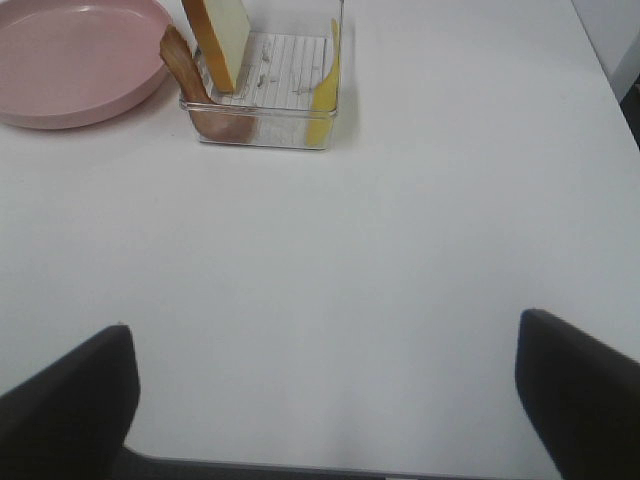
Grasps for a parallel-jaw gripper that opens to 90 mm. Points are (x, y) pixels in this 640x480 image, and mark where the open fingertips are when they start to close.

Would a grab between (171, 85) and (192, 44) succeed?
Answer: No

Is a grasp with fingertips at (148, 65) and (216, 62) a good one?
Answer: Yes

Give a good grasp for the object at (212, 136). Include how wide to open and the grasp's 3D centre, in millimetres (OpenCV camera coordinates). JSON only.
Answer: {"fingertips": [[155, 64], [218, 67]], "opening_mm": 52, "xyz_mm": [-111, -130, 418]}

